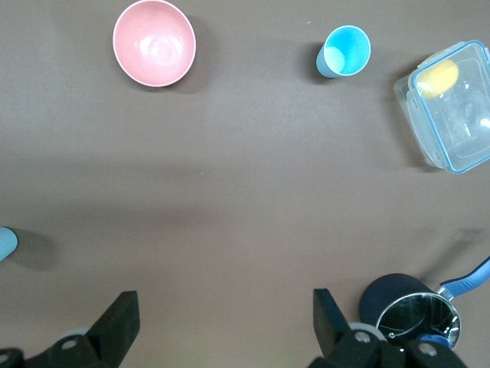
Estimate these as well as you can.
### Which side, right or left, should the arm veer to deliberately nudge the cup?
right

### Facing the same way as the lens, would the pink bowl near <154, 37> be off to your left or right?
left

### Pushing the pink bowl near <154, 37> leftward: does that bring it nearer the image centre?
no

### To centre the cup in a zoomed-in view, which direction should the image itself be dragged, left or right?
left

